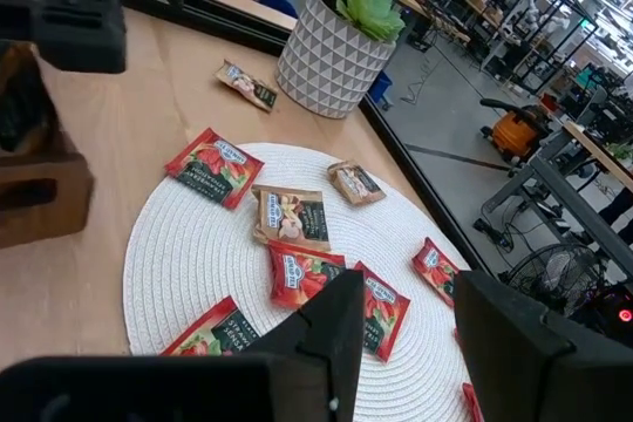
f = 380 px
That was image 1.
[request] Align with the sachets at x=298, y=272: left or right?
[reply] Left!
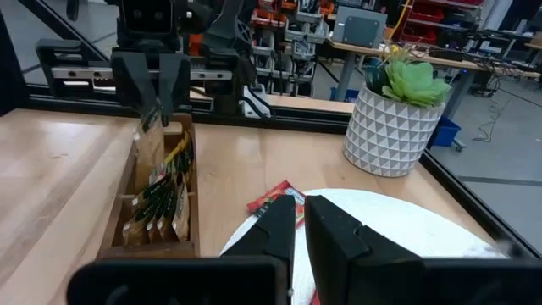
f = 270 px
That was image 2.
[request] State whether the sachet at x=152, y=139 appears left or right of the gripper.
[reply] Left for the sachet at x=152, y=139.
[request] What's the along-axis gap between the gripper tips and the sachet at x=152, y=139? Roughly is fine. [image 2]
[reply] Looks like 5 inches.
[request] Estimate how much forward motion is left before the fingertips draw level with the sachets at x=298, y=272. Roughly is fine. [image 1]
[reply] 7 inches or so.
